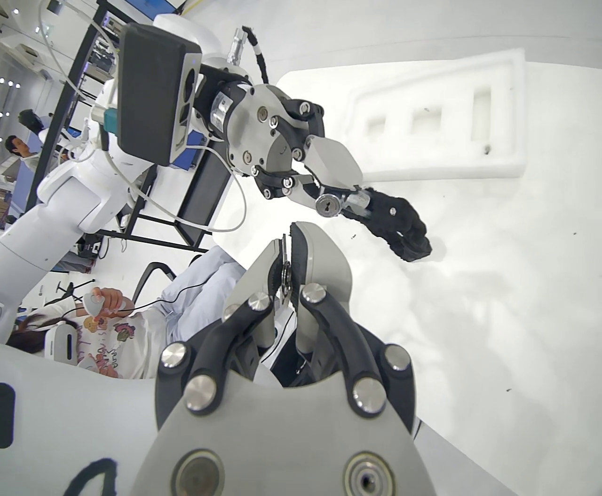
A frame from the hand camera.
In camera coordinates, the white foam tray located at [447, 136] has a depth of 0.363 metres.
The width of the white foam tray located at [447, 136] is 0.312 metres.
